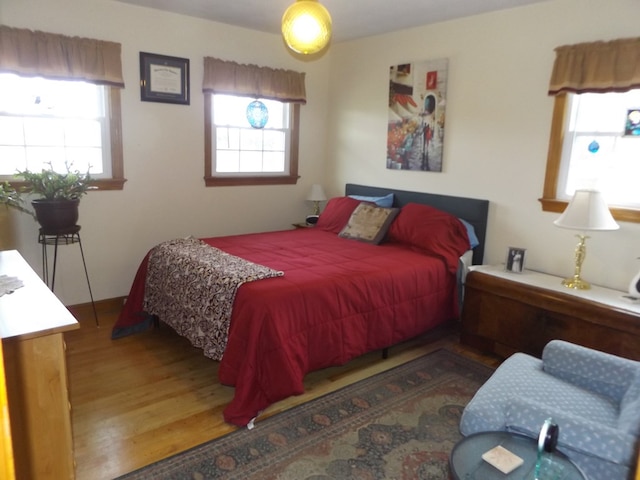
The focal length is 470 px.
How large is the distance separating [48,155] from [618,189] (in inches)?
161

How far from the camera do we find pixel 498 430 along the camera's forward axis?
73.7 inches

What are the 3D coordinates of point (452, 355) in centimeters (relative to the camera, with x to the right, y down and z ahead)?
(94, 82, 332)

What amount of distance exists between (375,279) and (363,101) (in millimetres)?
2360

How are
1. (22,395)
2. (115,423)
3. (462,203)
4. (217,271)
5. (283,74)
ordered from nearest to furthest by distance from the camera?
(22,395), (115,423), (217,271), (462,203), (283,74)

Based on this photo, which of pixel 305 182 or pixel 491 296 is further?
pixel 305 182

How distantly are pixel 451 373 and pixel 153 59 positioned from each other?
3.37 m

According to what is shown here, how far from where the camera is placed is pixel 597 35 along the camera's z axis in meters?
3.04

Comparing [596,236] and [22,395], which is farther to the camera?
[596,236]

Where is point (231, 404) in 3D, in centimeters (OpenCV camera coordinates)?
(-47, 87, 246)

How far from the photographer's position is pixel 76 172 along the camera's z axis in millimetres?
3393

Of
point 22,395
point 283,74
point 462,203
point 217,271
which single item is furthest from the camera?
point 283,74

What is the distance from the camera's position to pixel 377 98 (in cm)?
455

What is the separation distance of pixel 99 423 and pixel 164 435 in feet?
1.23

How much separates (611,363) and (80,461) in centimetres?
245

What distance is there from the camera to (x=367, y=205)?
4.20m

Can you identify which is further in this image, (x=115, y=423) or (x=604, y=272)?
(x=604, y=272)

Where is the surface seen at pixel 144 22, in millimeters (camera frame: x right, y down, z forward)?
(-1426, -1768, 3795)

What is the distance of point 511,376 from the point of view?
217 cm

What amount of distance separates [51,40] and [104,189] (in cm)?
113

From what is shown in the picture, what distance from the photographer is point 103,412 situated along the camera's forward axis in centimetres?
252

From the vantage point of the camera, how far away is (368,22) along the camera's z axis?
4.04m

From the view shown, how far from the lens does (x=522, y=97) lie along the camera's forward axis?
11.4ft
